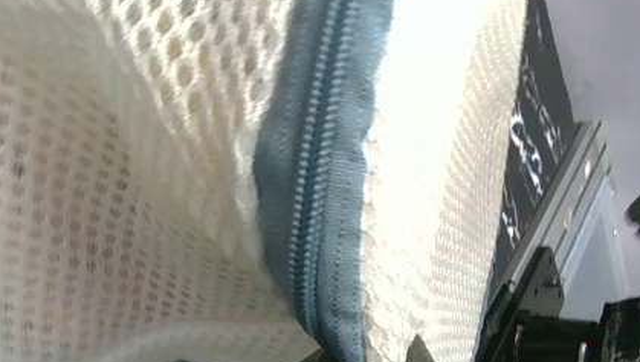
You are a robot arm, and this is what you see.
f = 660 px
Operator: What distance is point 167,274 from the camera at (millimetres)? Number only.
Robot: 137
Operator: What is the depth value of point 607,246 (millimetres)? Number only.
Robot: 709
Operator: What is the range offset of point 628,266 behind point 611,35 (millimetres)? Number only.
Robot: 152
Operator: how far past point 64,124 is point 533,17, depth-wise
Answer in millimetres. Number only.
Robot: 436
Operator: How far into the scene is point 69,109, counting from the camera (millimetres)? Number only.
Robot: 124
